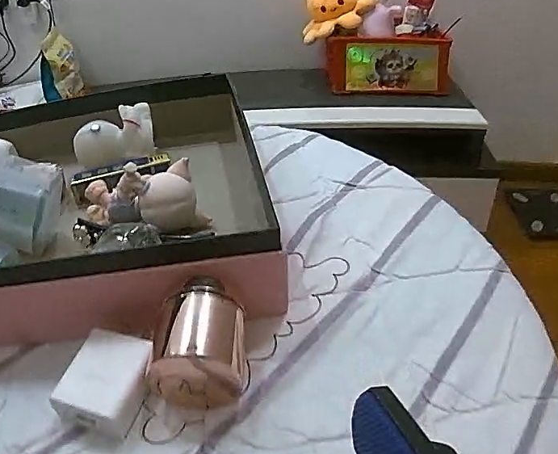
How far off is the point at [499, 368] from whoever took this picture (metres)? The point at [499, 368] sits about 0.243 metres away.
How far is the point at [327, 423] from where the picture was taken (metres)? The point at [327, 423] sits about 0.223 metres away.
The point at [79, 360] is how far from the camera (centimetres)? It's about 23.2 centimetres away.
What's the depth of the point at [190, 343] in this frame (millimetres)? 218 millimetres, roughly.
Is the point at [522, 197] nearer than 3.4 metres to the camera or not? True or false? True.
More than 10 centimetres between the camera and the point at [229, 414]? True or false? True.
